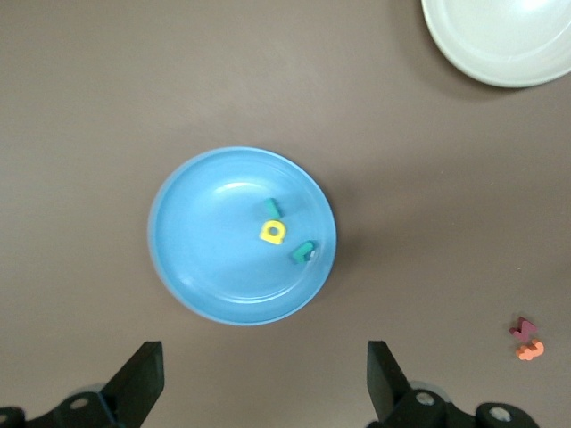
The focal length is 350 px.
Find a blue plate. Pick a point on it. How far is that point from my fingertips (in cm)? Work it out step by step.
Where the fingertips would meet: at (266, 348), depth ≈ 16.4 cm
Blue plate: at (236, 278), depth ≈ 39.5 cm
Ahead = object depth − fingertip depth = 39.5 − 16.4 = 23.1 cm
Right of the fingertips ≈ -4.8 cm
Down from the fingertips ≈ 0.7 cm
Straight-line distance = √(ahead² + right² + down²) = √(23.1² + (-4.8)² + 0.7²) = 23.6 cm
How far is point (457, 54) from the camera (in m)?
0.328
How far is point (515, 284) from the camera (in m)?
0.398
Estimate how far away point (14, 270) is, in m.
0.405
